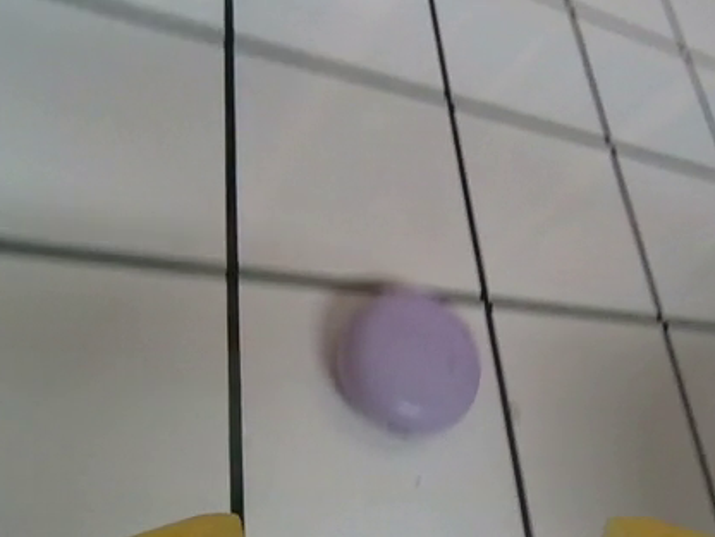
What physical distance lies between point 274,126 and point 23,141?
8.4cm

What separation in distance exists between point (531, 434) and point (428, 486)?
0.050 meters

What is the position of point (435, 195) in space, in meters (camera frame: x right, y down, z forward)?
(0.032, -0.030, 0.279)

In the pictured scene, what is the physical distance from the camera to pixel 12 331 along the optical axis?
18.9 centimetres

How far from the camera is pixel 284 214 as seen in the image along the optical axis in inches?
9.56

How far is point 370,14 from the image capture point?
1.026ft

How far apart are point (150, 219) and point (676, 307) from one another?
0.239m

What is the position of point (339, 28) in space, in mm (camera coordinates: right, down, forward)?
(-7, -103, 300)

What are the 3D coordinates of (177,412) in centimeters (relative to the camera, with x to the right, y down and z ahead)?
(-5.1, 4.1, 19.7)

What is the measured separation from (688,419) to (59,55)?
0.282m

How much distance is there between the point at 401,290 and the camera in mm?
249

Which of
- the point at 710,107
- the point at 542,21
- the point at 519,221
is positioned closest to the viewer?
the point at 519,221

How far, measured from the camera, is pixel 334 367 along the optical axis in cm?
22.3

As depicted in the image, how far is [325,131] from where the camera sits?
26.9cm

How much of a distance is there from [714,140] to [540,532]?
28.8cm

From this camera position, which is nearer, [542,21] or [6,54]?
[6,54]

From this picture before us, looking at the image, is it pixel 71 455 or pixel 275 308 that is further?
pixel 275 308

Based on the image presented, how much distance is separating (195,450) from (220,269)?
59 mm

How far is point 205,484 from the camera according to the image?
19.0cm

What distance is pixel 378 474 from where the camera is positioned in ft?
0.697

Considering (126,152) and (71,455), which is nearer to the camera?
(71,455)

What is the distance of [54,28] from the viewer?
239 millimetres

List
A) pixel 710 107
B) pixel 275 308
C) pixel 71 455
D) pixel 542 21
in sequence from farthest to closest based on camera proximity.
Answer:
1. pixel 710 107
2. pixel 542 21
3. pixel 275 308
4. pixel 71 455
